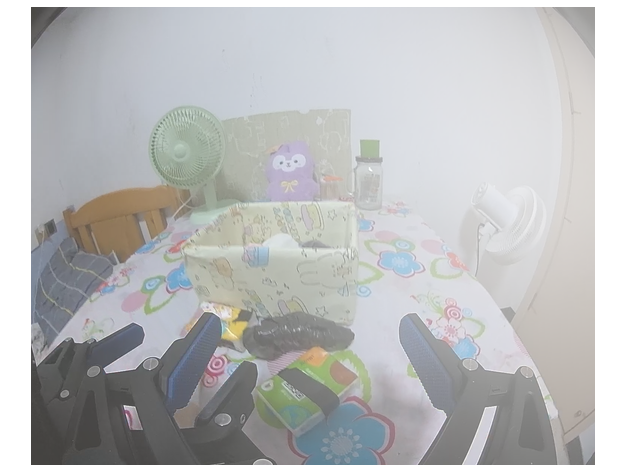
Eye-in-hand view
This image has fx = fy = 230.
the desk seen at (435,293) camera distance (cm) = 27.5
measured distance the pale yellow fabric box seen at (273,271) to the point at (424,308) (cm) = 18.9
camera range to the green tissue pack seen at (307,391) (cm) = 14.7
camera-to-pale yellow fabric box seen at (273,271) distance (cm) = 21.6
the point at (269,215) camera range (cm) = 35.0
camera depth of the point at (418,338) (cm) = 8.6
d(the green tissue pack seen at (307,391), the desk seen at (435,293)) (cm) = 21.7
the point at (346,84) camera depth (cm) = 57.0
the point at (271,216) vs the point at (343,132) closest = point at (271,216)
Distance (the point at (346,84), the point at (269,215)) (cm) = 50.3
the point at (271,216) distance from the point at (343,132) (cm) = 43.0
